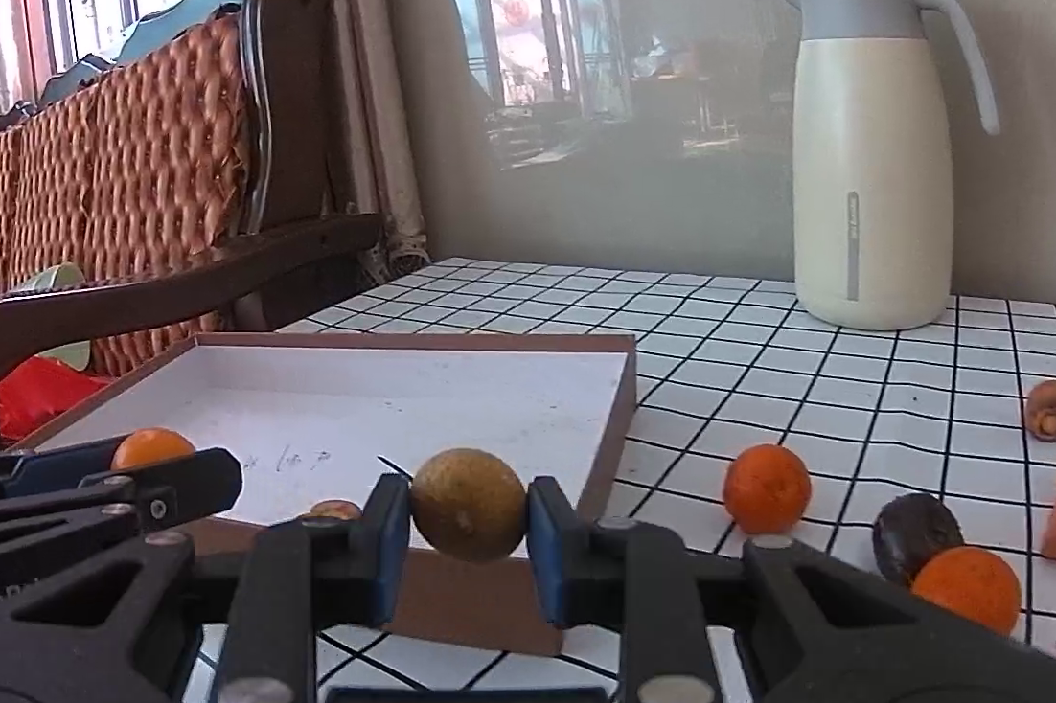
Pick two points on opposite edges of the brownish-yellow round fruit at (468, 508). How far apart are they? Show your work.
Real size ≈ 2.1 cm
Opposite edges: (468, 448), (468, 559)
Size in the image = 559 − 448 = 111 px
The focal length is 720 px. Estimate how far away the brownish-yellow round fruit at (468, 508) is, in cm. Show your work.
Depth = focal length × real size / size in the image = 720 × 2.1 / 111 = 13.6 cm
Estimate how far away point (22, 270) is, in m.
1.31
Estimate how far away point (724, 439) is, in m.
0.38
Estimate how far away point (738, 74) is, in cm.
61.2
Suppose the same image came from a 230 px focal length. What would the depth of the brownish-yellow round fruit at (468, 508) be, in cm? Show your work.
Depth = focal length × real size / size in the image = 230 × 2.1 / 111 = 4.4 cm
